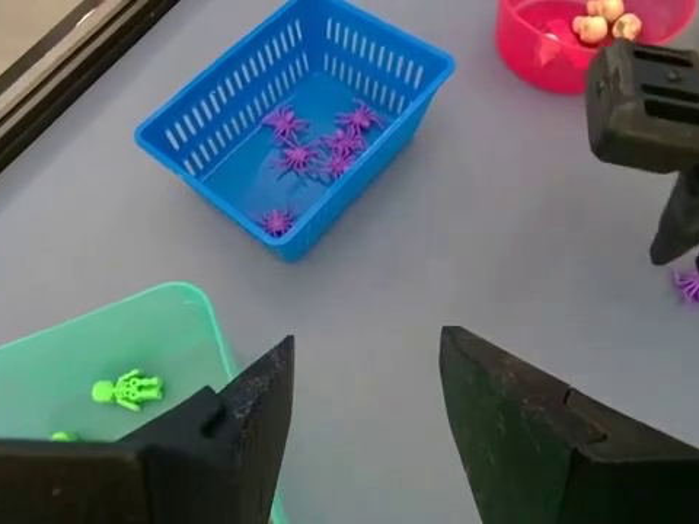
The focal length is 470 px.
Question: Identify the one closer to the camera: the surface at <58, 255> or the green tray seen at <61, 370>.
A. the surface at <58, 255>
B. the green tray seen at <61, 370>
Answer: B.

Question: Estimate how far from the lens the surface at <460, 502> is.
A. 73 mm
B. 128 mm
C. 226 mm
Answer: C.

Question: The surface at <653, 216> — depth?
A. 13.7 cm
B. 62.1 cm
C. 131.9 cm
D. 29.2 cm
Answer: D.

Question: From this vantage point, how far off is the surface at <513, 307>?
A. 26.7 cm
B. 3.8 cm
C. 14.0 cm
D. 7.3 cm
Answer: A.

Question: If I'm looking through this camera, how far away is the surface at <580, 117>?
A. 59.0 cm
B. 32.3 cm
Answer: B.

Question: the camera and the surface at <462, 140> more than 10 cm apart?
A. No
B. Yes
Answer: B.

